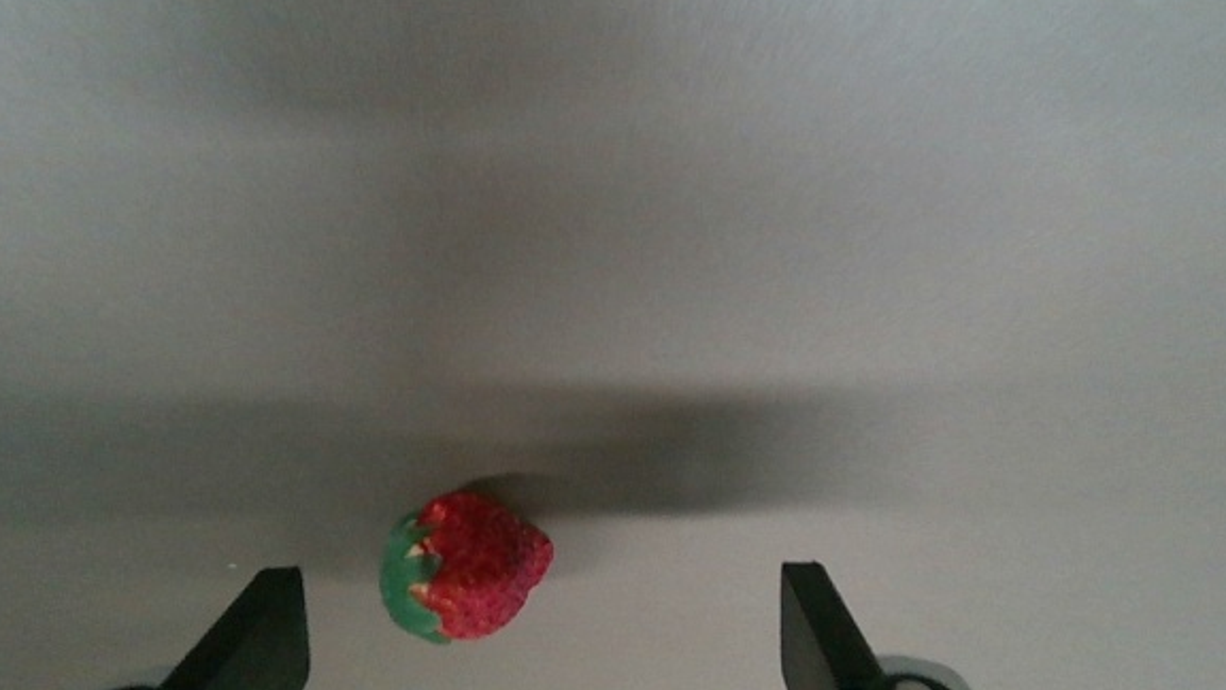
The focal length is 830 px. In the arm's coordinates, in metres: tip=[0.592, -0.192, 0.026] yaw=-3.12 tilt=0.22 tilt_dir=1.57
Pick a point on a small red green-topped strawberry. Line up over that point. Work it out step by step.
Small red green-topped strawberry: pixel (462, 565)
Spot straight below the gripper: (552, 488)
Offset right in the picture ≈ -0.018 m
Offset up in the picture ≈ -0.003 m
Picture right, in the arm's axes = (cos(yaw), sin(yaw)) = (cos(-3.12), sin(-3.12)) = (-1.000, -0.022)
Picture up, in the arm's axes = (-sin(yaw), cos(yaw)) = (0.022, -1.000)
Move = offset right × picture right + offset up × picture up = -0.018 × (-1.000, -0.022) + (-0.003) × (0.022, -1.000) = (0.018, 0.003) m
New position = tip + move = (0.592, -0.192) + (0.018, 0.003) = (0.610, -0.189) m
Length of the move = √(0.018² + 0.003²) = 0.018 m
Lined up before moving (within 0.02 m)? 0.018 < 0.02, so yes
